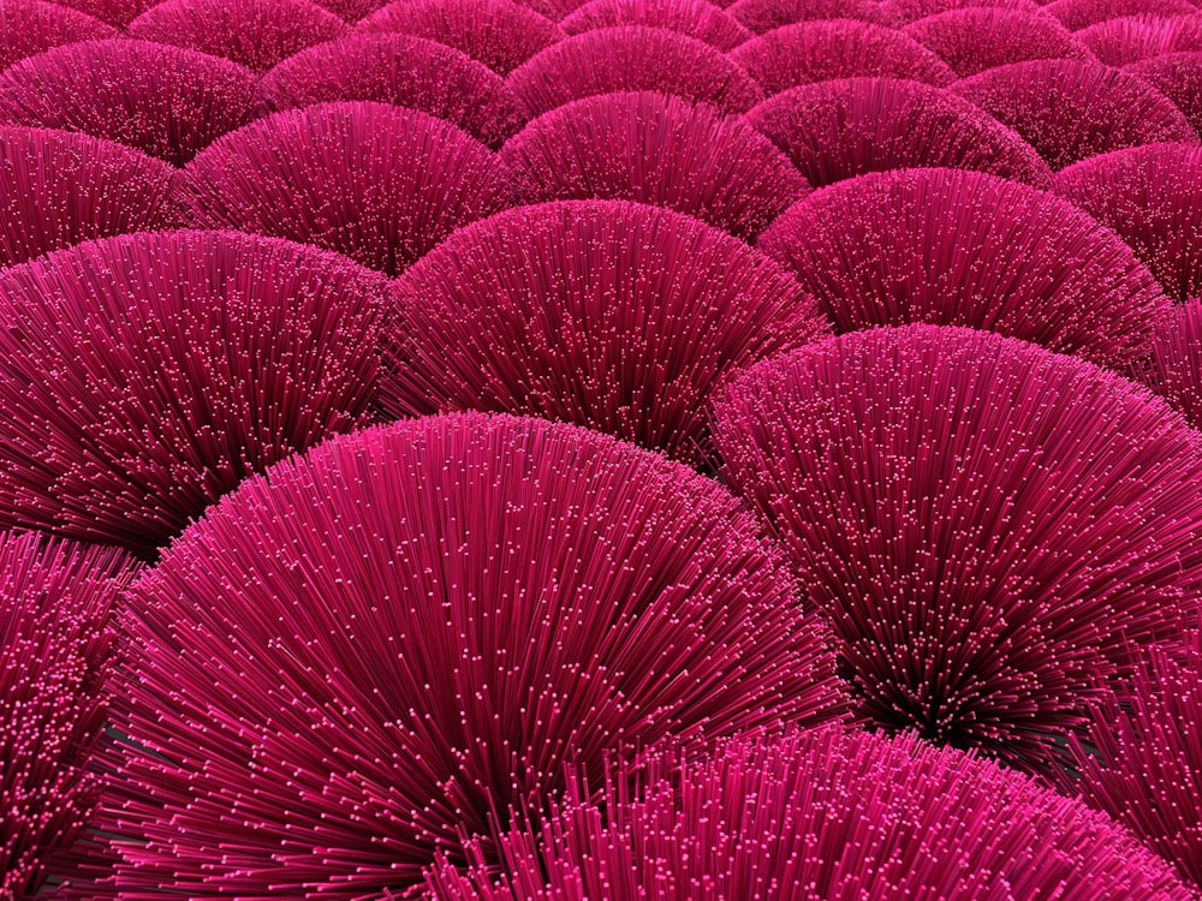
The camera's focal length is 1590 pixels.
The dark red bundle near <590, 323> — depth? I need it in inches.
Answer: 78.4 in.
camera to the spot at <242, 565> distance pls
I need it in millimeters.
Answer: Close to 1579 mm.
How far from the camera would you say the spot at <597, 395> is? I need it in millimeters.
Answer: The spot at <597, 395> sits about 1978 mm away.
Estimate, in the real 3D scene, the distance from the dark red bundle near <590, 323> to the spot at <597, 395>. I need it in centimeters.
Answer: 9.2 cm or so.
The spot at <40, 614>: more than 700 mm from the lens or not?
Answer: Yes
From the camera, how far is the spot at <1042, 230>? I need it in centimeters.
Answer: 217.7 cm or so.
